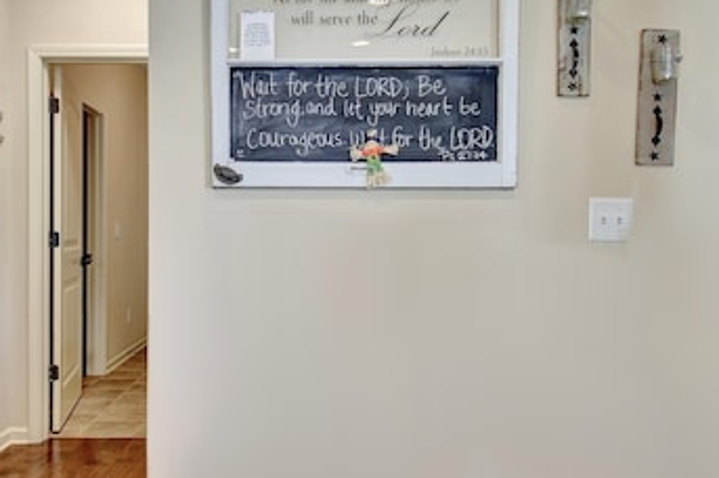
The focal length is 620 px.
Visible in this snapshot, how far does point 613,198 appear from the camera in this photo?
194 cm

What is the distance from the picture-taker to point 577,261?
1.93 m

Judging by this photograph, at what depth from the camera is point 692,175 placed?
6.46 ft

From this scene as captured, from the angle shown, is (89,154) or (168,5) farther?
(89,154)

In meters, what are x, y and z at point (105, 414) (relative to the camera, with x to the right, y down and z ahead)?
(-1.59, 1.09, 3.69)

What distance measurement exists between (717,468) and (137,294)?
4.96m

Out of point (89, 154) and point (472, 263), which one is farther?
point (89, 154)

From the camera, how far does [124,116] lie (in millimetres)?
5240

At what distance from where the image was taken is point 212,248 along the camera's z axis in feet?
5.90

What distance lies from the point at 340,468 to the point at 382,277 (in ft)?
1.92

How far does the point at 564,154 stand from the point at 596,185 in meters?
0.13

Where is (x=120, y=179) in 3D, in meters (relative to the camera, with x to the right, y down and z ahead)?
(-2.13, -0.53, 5.25)

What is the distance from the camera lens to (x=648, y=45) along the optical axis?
194 cm

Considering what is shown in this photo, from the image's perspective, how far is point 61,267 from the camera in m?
3.32

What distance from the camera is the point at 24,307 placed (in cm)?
313

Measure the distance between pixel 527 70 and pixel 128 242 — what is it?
14.7ft

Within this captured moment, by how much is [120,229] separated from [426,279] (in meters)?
4.08

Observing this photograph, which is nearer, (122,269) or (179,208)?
(179,208)

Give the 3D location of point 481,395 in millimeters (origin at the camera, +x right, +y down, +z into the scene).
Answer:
(350, 464, 1896)

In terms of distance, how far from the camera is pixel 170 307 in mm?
1781

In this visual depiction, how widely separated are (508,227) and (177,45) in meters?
1.12
